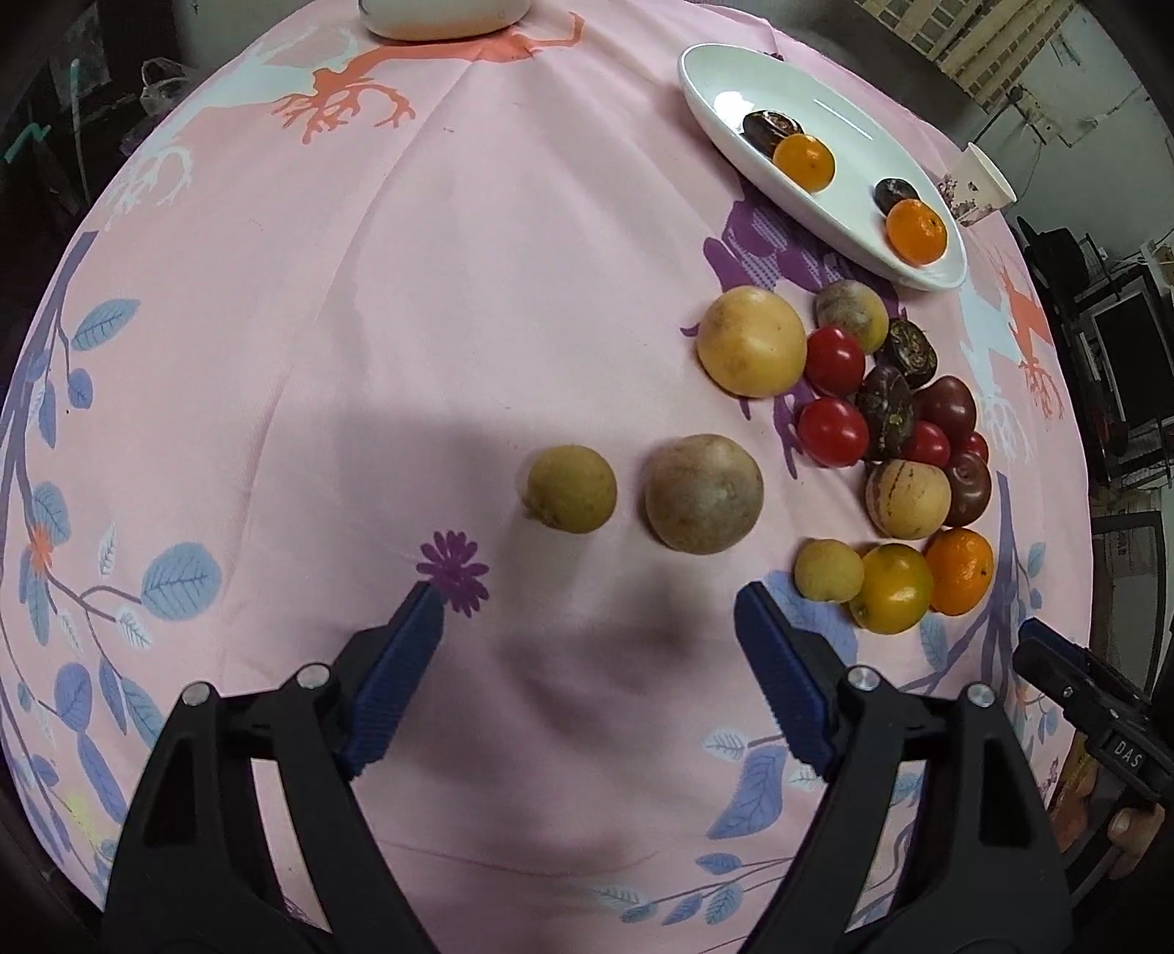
Prompt: how wide the small yellow fruit is, in mm?
Response: approx. 28 mm

Prompt: For this image, determine the depth of the white oval plate. Use mm.
Response: approx. 238 mm

